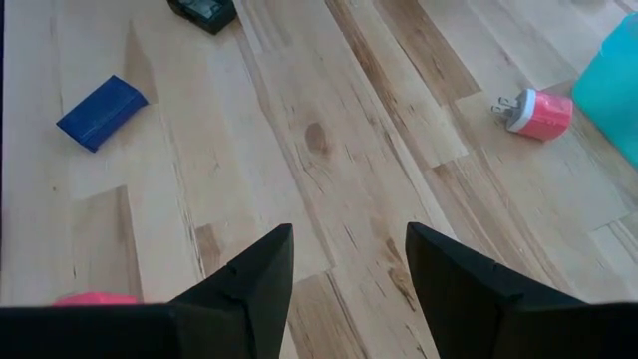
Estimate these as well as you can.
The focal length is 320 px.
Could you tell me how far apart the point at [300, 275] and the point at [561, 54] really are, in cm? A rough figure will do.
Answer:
Approximately 31 cm.
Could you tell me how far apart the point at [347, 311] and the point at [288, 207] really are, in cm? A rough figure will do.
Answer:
Approximately 8 cm.
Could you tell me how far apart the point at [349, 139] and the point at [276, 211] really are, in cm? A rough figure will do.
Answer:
Approximately 8 cm.
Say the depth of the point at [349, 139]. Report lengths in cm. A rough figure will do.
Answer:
It's roughly 27 cm from the lens.
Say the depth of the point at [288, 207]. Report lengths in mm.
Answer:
245 mm or so.
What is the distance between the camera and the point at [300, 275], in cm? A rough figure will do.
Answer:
Depth: 23 cm.
